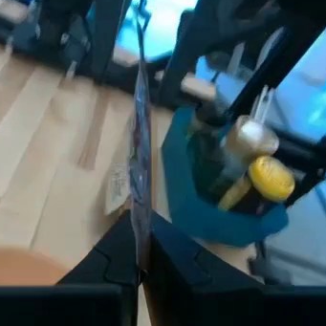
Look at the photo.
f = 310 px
Compute the norm of the vector from the surface at x=210, y=126 to the blue tray @ x=224, y=201. -> 9.7 cm
what depth is the blue tray @ x=224, y=201 at -> 38.0 cm
I'm wondering how far the surface at x=193, y=204 is from the surface at x=192, y=233. -> 4.8 cm
